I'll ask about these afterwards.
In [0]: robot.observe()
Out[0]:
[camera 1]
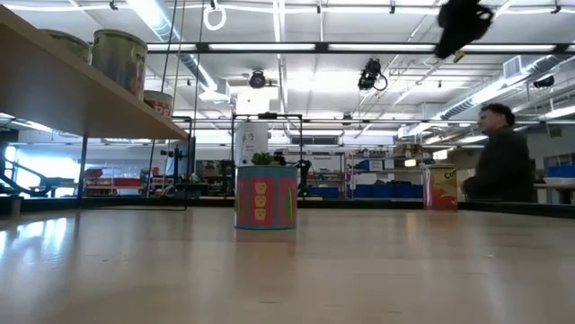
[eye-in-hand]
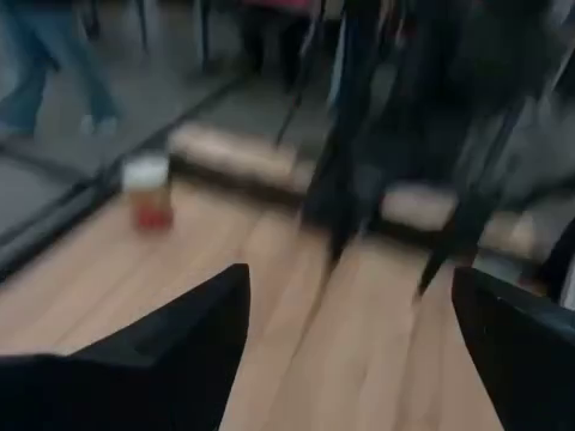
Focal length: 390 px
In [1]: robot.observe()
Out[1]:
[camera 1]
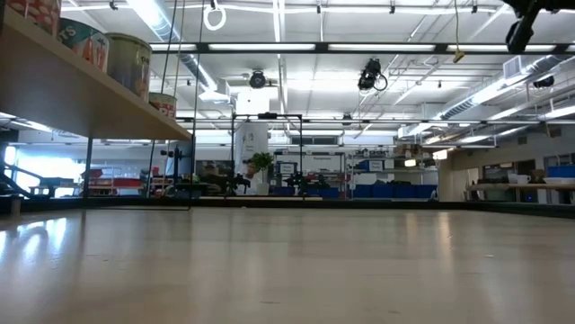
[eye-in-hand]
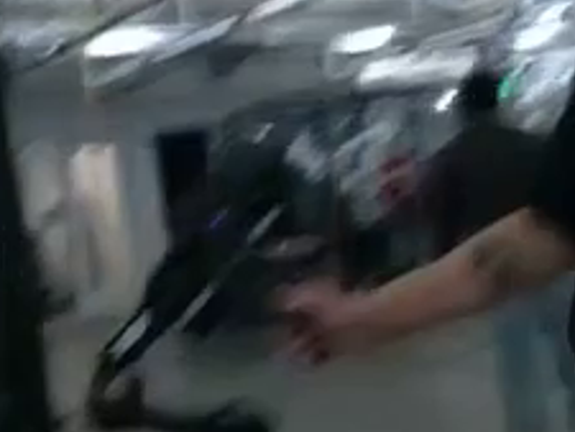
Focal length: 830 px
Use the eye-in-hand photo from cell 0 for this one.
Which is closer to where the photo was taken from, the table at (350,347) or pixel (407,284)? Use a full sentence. Weighing the table at (350,347) against pixel (407,284) for camera distance, the nearer is the table at (350,347).
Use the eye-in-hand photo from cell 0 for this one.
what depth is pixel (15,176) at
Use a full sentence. The depth of pixel (15,176) is 215.3 centimeters.
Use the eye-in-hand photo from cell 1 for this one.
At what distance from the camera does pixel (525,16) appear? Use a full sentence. Pixel (525,16) lies at roughly 430.8 centimeters from the camera.
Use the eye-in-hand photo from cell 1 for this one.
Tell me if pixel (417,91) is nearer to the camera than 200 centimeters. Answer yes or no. no
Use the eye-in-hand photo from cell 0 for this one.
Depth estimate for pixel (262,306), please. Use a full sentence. By my estimate, pixel (262,306) is 54.2 centimeters from the camera.
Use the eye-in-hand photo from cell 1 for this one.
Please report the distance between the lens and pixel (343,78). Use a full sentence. The distance between the lens and pixel (343,78) is 428.8 centimeters.
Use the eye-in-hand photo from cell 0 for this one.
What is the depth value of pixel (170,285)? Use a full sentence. Pixel (170,285) lies at roughly 55.9 centimeters from the camera.
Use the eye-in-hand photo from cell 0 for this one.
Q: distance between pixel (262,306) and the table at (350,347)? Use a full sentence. Between pixel (262,306) and the table at (350,347), the distance is 13.2 centimeters.
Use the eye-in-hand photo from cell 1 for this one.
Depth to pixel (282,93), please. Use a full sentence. By my estimate, pixel (282,93) is 427.4 centimeters from the camera.
